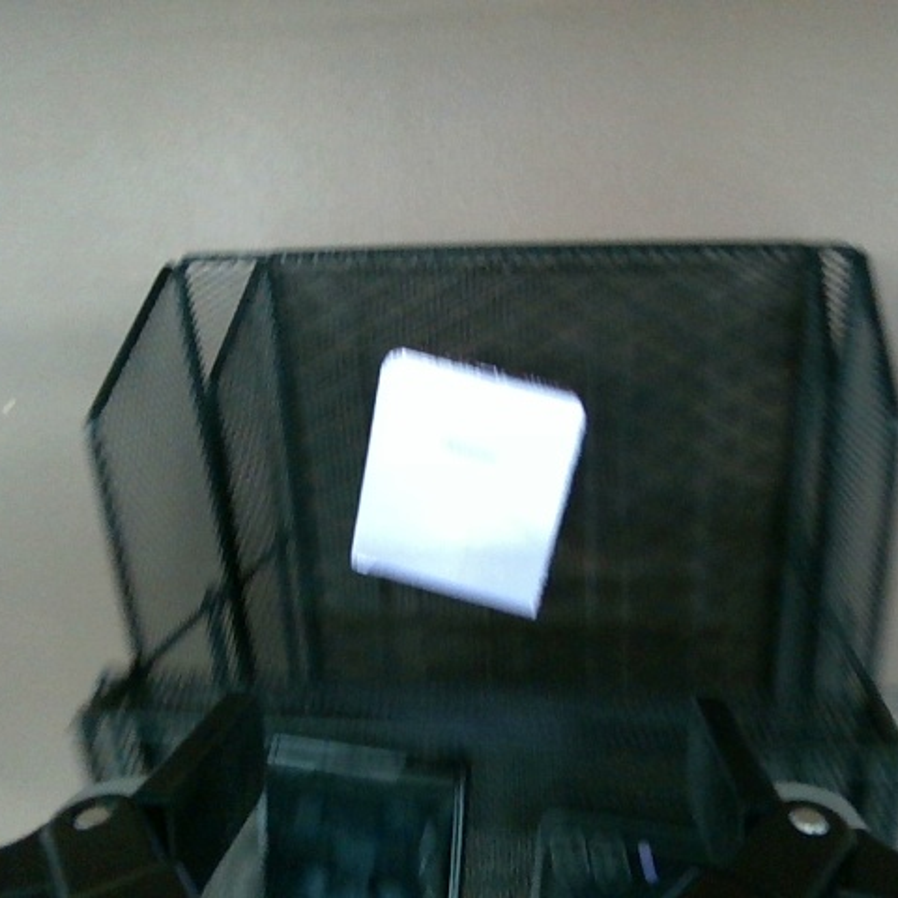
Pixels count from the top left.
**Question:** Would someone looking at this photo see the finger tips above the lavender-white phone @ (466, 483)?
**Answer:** no

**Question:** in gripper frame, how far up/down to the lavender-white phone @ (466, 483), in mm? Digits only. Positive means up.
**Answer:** 37

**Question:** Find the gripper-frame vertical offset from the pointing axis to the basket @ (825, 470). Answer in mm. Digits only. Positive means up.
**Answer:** 40

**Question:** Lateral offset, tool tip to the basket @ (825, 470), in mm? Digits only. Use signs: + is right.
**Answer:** 124

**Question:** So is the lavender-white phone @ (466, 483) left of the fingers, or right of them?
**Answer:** left

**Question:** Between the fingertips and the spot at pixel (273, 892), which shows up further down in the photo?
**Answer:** the spot at pixel (273, 892)

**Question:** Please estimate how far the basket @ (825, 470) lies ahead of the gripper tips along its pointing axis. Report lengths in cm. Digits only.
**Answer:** 11.5

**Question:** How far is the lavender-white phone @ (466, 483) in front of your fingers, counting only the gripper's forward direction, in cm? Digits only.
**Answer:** 9.9

